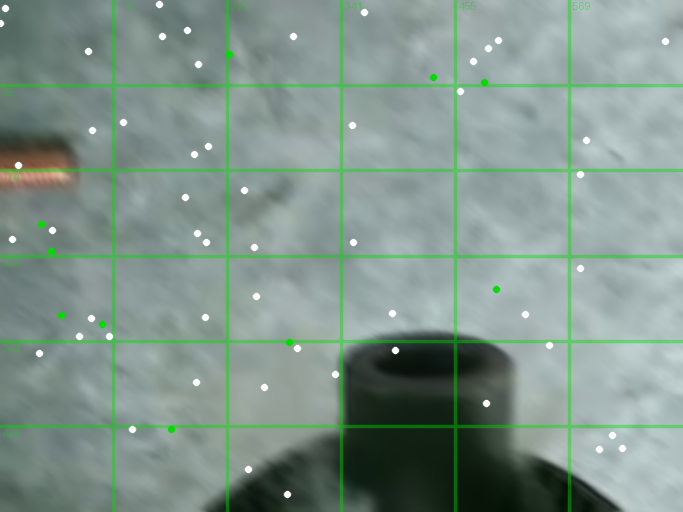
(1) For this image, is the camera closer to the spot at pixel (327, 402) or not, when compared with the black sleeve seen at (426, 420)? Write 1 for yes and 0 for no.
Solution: 0
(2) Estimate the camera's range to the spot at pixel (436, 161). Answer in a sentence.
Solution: The spot at pixel (436, 161) is at a depth of 0.265 metres.
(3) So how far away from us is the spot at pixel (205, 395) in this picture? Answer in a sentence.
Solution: Along the camera's viewing axis, the spot at pixel (205, 395) is 0.270 metres out.
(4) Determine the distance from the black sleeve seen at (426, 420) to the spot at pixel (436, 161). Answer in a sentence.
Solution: The black sleeve seen at (426, 420) and the spot at pixel (436, 161) sit about 0.160 metres from each other.
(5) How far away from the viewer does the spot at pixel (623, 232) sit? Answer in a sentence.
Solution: The spot at pixel (623, 232) appears at a camera distance of 0.267 metres.
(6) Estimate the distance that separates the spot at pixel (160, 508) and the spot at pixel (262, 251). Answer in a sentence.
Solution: Measured point to point, the spot at pixel (160, 508) and the spot at pixel (262, 251) are 0.071 metres apart.
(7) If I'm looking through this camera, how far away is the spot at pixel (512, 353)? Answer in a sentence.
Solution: The estimated depth of the spot at pixel (512, 353) from the camera is 0.270 metres.
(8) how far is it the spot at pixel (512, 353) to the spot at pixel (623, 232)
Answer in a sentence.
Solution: The spot at pixel (512, 353) and the spot at pixel (623, 232) sit about 0.043 metres from each other.
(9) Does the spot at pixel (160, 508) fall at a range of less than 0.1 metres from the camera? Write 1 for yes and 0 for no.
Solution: 0
